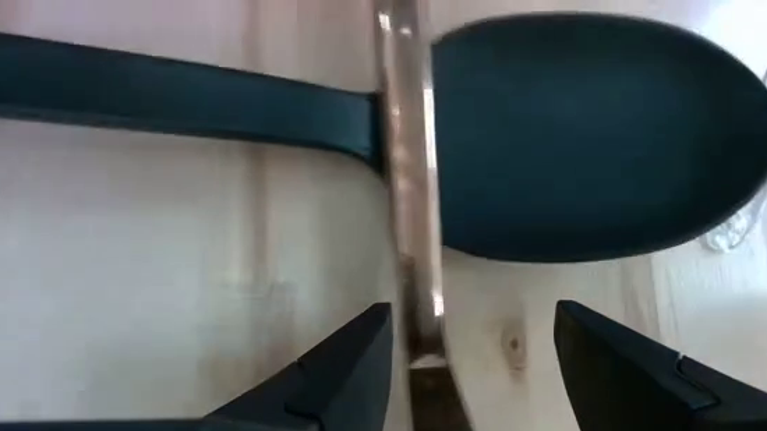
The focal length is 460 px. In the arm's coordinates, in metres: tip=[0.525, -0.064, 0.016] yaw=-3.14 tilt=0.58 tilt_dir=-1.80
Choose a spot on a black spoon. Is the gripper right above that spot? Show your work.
Black spoon: pixel (582, 133)
Where the gripper would land: (466, 329)
Gap right in the picture: about 0.026 m
Gap up in the picture: about 0.049 m
Picture right, in the arm's axes = (cos(yaw), sin(yaw)) = (cos(-3.14), sin(-3.14)) = (-1.000, -0.002)
Picture up, in the arm's axes = (-sin(yaw), cos(yaw)) = (0.002, -1.000)
Move = gap right * picture right + gap up * picture up = 0.026 * (-1.000, -0.002) + 0.049 * (0.002, -1.000) = (-0.026, -0.049) m
New position = tip + move = (0.525, -0.064) + (-0.026, -0.049) = (0.499, -0.113) m
Distance to move = sqrt((-0.026)^2 + (-0.049)^2) = 0.055 m
Lined up (within 0.02 m)? 0.055 >= 0.02, so no
